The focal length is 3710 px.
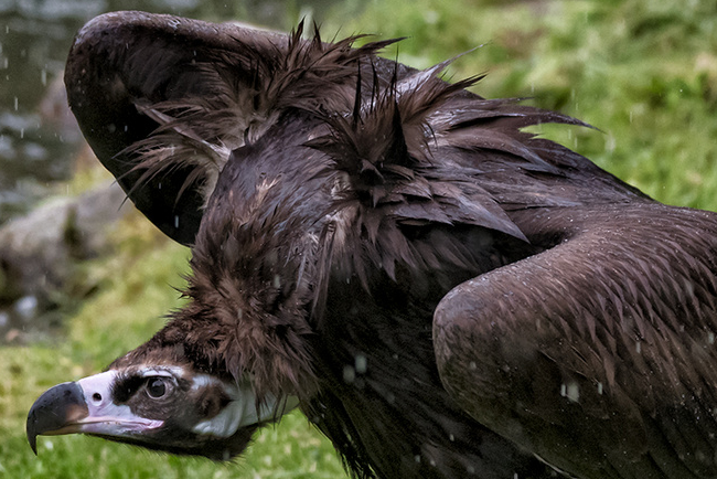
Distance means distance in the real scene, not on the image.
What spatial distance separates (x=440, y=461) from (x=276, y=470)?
4.77 metres

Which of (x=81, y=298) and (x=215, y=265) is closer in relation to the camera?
(x=215, y=265)

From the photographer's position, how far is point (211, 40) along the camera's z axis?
995cm

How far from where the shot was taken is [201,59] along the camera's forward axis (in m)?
10.1

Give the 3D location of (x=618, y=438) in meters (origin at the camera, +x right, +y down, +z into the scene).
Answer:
(0.58, 0.45, 8.38)

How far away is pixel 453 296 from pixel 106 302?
10204 mm

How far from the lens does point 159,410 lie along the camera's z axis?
8.51 metres

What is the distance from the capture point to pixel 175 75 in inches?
402

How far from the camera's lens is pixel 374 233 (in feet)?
28.2

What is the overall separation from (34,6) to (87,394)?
18537 millimetres

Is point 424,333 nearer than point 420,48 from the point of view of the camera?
Yes

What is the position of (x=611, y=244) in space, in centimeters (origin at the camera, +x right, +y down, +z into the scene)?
(58, 1, 849)

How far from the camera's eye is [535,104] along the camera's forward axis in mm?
20112

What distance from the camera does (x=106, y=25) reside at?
10.3 metres

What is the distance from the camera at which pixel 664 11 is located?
2144 cm

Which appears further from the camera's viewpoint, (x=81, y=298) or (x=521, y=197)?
(x=81, y=298)

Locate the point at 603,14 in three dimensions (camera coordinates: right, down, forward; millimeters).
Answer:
(1442, -1320, 21942)

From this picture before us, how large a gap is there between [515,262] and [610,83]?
11.5 metres

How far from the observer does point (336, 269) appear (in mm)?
8539

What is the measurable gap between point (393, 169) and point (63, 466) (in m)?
5.14

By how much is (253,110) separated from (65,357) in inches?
262
